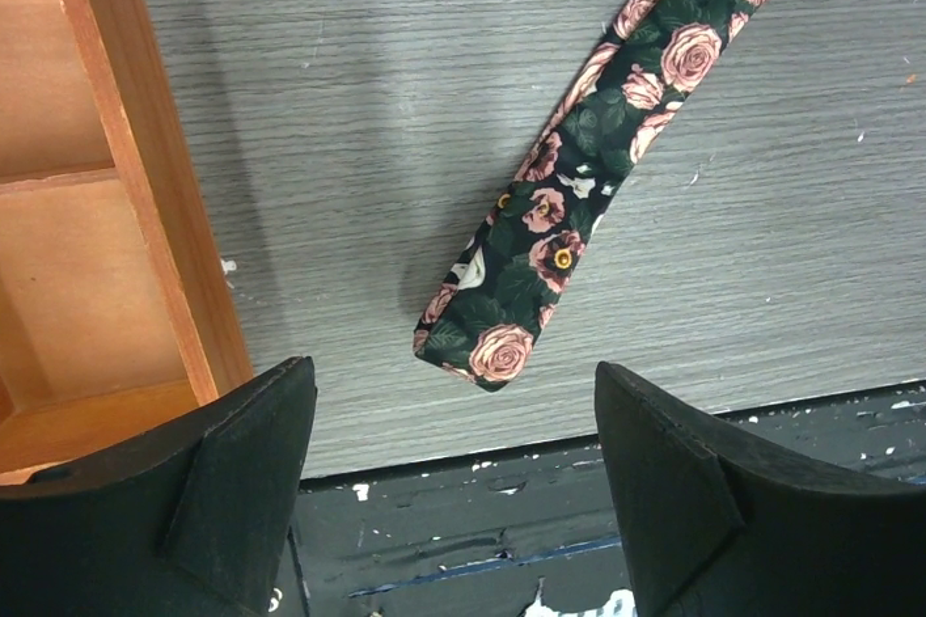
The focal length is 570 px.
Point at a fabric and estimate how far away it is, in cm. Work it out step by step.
Pixel: (676, 26)
Endpoints: (540, 136), (617, 188)
Span in pixels = √((617 − 540)² + (188 − 136)²) = 93 px
Real span ≈ 3.5 cm
Distance = focal length × real span ÷ span in pixels = 570 × 3.5 ÷ 93 = 21.5 cm
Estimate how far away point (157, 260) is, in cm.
15.9
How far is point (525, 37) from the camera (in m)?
0.202
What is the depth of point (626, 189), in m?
0.229
